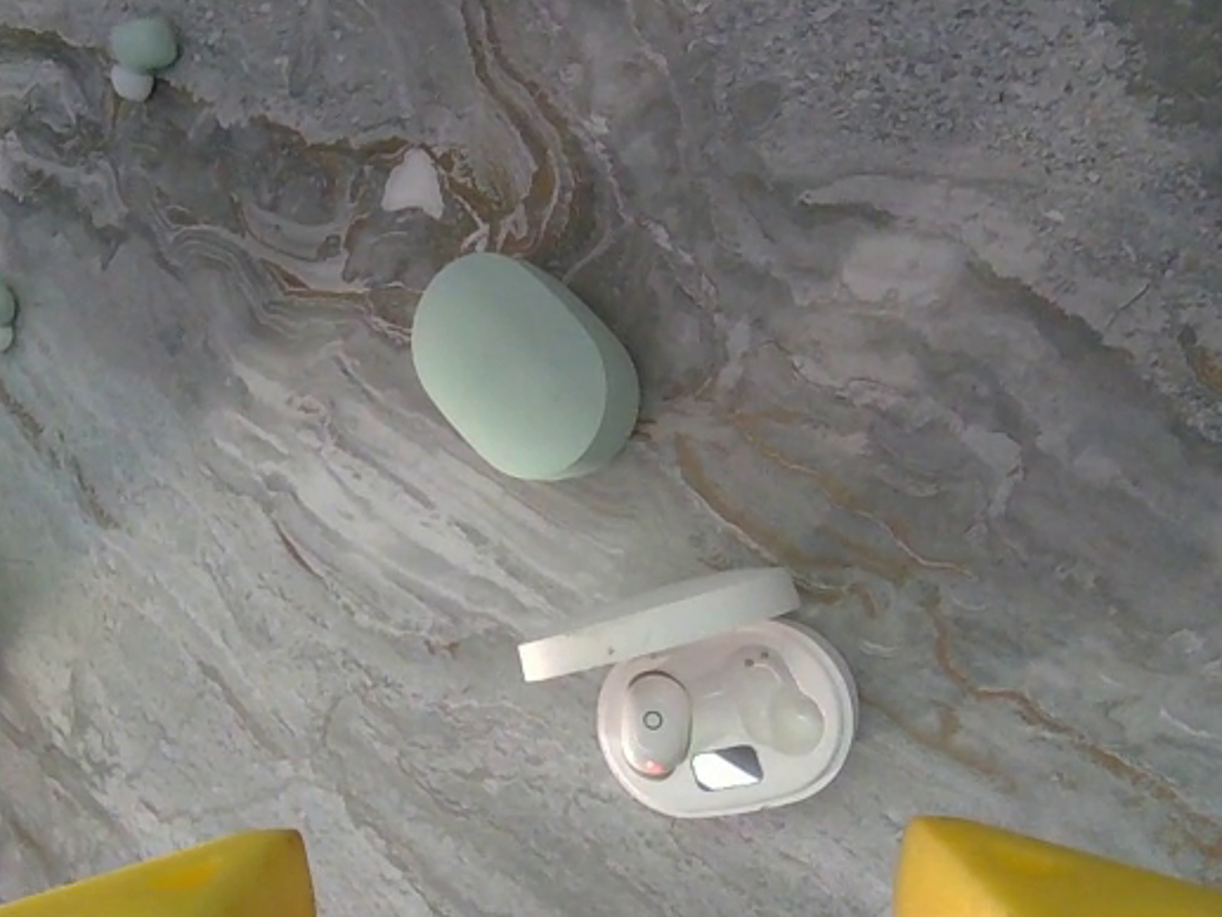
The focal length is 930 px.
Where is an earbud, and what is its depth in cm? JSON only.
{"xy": [655, 717], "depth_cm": 19.9}
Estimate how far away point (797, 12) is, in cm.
20.2
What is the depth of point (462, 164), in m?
0.246
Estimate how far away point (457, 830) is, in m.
0.257
